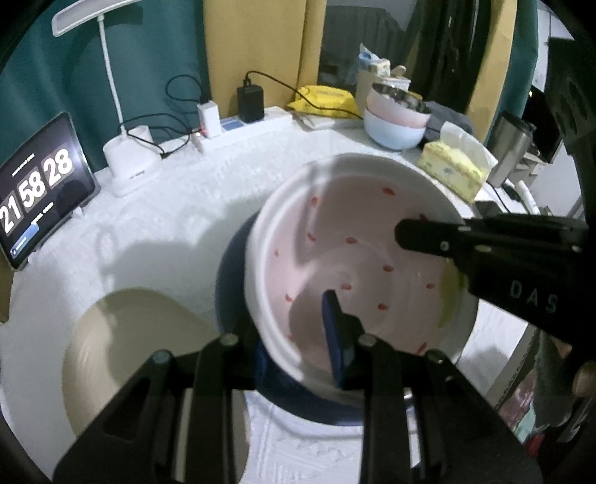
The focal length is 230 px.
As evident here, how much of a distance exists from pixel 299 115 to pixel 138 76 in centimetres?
32.7

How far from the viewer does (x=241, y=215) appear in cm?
26.4

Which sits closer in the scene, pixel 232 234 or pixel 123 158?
pixel 232 234

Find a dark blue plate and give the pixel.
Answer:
[231, 268]

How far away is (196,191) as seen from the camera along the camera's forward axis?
0.29 metres

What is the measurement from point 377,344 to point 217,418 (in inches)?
2.25

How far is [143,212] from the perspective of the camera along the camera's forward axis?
0.26m

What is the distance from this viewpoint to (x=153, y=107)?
300 mm

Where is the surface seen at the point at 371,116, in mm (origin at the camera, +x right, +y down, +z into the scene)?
(126, -209, 332)

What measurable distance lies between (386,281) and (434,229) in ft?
0.16

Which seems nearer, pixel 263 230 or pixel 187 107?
pixel 263 230

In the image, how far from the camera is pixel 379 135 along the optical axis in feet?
1.13

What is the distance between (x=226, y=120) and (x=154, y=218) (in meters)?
0.23

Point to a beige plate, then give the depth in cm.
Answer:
(126, 357), 14.6 cm

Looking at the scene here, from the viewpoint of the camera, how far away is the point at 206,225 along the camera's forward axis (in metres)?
0.25

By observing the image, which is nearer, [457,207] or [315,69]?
[457,207]

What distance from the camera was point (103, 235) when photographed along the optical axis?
23.2cm

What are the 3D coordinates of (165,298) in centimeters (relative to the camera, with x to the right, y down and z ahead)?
(-10.2, 4.5, 15.2)

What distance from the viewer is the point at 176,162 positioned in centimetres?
33.4
